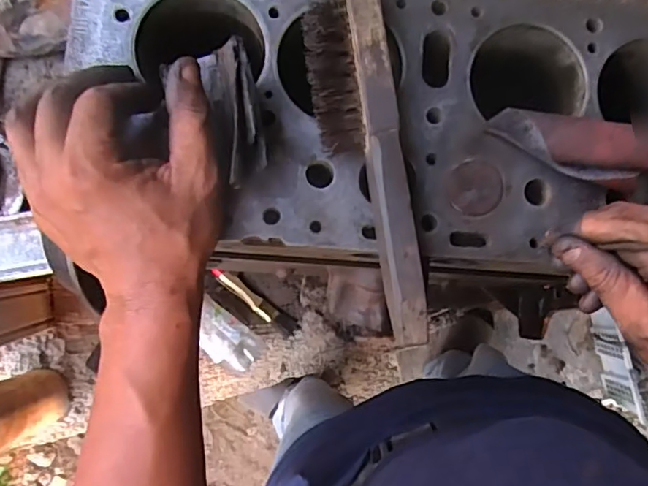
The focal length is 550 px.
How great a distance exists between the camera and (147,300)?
30.3 cm

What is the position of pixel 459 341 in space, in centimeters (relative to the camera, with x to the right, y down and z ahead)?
(31.4, 22.9, 127.3)

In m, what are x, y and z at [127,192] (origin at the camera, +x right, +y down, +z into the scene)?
(-0.097, -0.025, 0.280)

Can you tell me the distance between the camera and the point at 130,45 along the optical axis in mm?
346

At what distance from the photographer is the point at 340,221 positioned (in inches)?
13.50

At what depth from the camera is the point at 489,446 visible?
12.25 inches

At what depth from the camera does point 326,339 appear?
81.3 centimetres

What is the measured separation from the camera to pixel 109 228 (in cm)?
28.8

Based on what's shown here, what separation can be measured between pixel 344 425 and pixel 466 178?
0.263 meters

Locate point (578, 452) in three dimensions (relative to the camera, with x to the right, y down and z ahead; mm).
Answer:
(137, 113, 291)

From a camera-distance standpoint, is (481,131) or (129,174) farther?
(481,131)

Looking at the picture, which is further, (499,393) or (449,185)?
(499,393)

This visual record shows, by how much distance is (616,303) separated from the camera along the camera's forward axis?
0.292 meters

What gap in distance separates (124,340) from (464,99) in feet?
0.821

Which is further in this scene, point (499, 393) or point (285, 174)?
point (499, 393)

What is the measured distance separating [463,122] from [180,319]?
0.211 meters

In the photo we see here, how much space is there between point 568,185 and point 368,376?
1.060 meters

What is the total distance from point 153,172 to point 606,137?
26.1cm

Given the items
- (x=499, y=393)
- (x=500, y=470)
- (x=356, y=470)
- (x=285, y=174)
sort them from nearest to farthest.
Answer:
(x=500, y=470)
(x=285, y=174)
(x=356, y=470)
(x=499, y=393)

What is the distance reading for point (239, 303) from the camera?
2.886ft

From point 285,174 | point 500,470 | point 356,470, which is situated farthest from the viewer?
point 356,470

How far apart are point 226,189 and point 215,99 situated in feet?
0.173

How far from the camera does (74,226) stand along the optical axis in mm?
288
